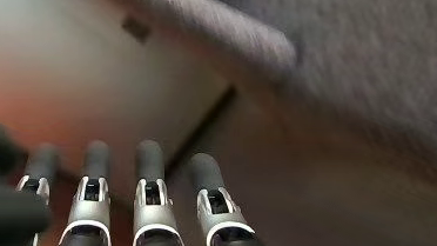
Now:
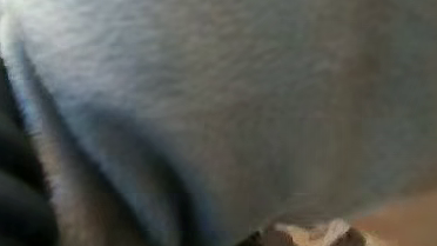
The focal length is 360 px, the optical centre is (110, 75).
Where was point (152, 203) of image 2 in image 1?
out of view
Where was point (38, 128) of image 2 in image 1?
out of view
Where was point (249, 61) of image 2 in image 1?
out of view
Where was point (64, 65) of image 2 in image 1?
out of view
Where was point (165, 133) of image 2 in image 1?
out of view
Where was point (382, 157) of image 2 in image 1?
out of view
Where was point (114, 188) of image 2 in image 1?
out of view
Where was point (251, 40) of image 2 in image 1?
out of view
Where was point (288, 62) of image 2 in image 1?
out of view
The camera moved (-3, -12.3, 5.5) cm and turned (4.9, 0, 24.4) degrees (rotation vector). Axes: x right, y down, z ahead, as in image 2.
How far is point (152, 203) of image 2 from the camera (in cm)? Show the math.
In image 1: out of view, so can't triangulate
Depth ≈ 6.5 cm
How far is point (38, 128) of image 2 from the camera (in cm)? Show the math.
In image 1: out of view, so can't triangulate
Depth ≈ 6.2 cm
